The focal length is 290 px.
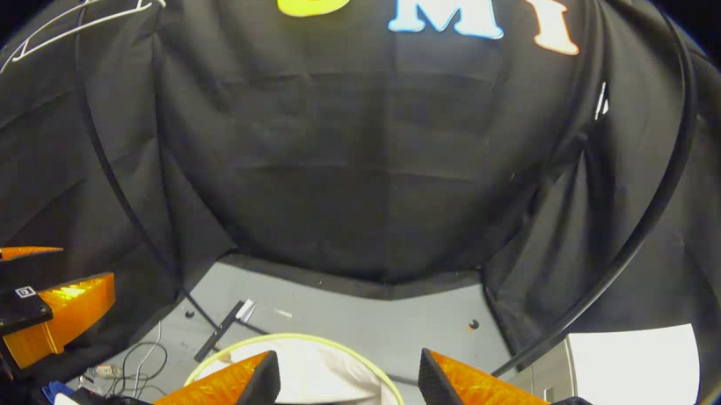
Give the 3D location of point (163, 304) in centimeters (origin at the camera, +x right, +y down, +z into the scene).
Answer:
(-86.3, 47.3, 93.2)

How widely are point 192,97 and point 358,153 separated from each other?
2.107 feet

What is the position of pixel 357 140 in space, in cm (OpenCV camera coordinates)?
(-0.9, -22.5, 87.3)

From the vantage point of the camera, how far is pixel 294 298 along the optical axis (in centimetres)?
101.8

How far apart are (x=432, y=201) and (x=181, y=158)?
97.2 centimetres

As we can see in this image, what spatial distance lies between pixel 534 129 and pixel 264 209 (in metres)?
1.005

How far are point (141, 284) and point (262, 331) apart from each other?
22.19 inches

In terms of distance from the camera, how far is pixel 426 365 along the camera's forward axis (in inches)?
4.54

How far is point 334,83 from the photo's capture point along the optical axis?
2.608 feet

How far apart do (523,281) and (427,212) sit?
466mm

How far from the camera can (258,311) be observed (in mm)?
953

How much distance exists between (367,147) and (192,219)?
823mm

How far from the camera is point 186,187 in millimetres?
1026

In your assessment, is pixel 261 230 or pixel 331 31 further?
pixel 261 230

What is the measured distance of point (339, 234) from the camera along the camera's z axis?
103.1cm

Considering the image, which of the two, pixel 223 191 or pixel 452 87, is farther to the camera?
pixel 223 191

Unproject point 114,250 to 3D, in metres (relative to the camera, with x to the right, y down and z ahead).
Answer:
(-0.888, 0.157, 0.714)

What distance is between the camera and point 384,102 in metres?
0.810

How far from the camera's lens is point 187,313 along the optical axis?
91.7cm

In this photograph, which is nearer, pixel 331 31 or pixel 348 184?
pixel 331 31

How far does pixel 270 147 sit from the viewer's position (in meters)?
0.912
